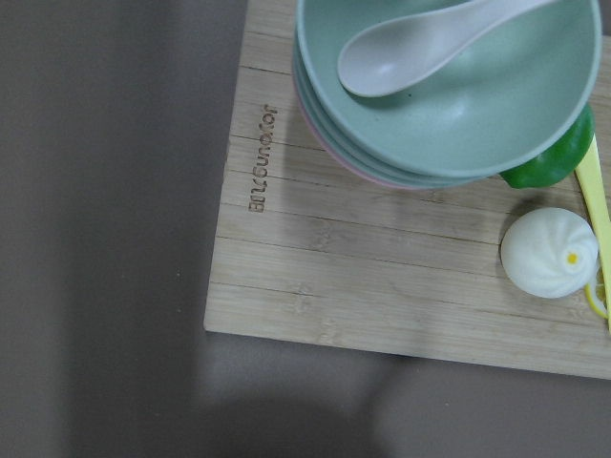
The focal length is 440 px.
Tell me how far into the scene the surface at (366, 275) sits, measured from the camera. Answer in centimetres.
30.2 cm.
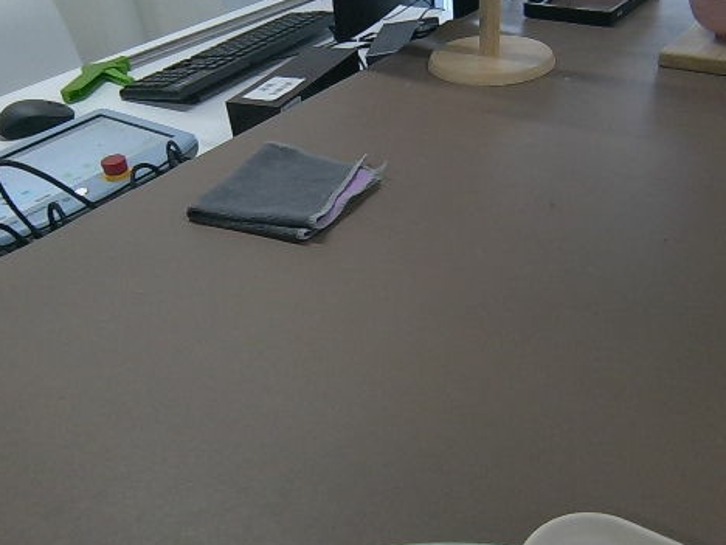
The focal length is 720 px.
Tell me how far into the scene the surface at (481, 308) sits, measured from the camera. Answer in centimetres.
46.7 cm.
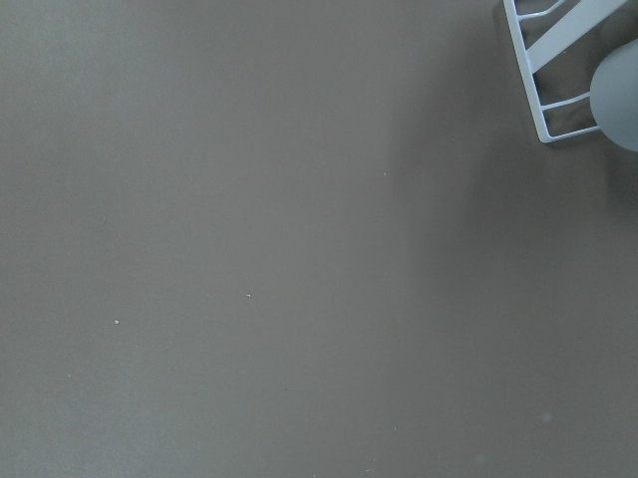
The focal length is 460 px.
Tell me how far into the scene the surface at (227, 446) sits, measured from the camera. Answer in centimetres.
37.5 cm.
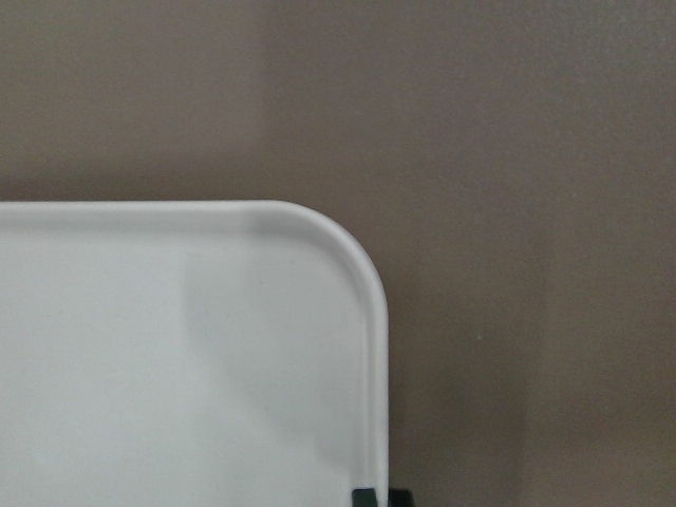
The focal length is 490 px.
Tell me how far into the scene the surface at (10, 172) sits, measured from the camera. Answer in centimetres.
21.4 cm.
